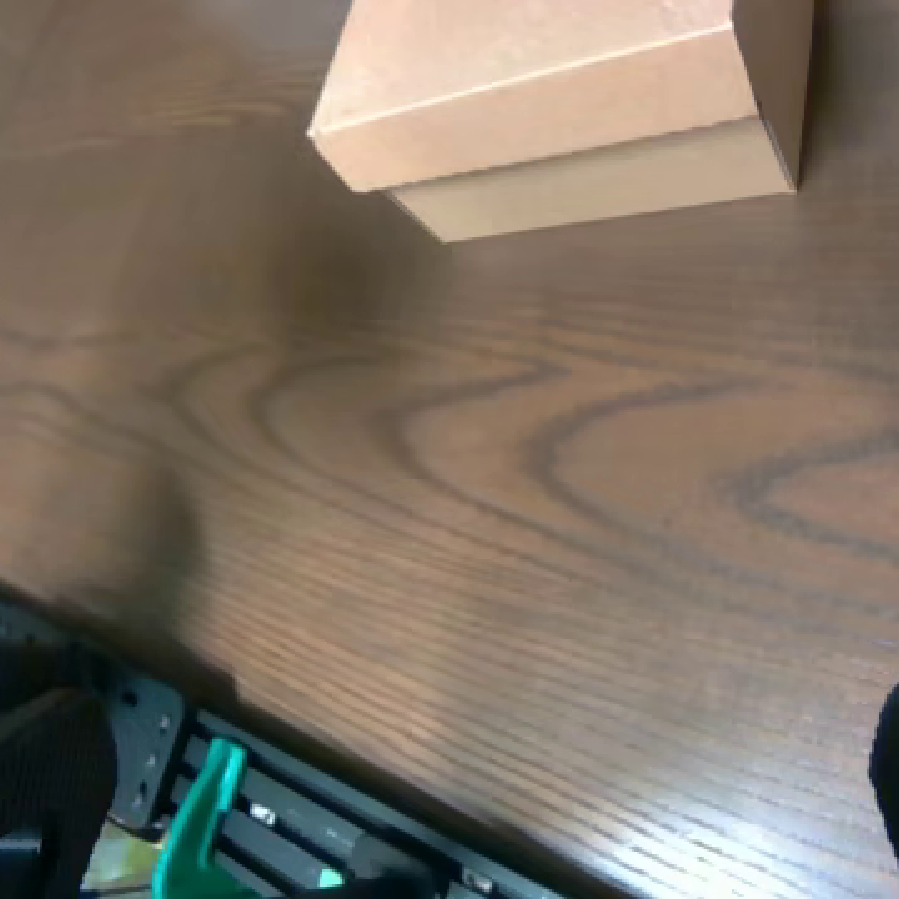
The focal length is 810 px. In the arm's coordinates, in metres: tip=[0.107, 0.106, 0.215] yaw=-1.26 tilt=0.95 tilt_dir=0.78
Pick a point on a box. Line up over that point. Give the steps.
Box: at (533, 113)
Where the gripper would land: (844, 763)
Offset right in the picture: about -0.065 m
Offset up in the picture: about 0.242 m
Picture right, in the arm's axes = (cos(yaw), sin(yaw)) = (cos(-1.26), sin(-1.26)) = (0.306, -0.952)
Picture up, in the arm's axes = (-sin(yaw), cos(yaw)) = (0.952, 0.306)
Move = offset right * picture right + offset up * picture up = -0.065 * (0.306, -0.952) + 0.242 * (0.952, 0.306) = (0.210, 0.136) m
Goal = tip + move = (0.107, 0.106) + (0.210, 0.136) = (0.317, 0.242) m
Distance to move = sqrt(0.210^2 + 0.136^2) = 0.250 m
Lined up already (within 0.02 m)? 0.250 >= 0.02, so no
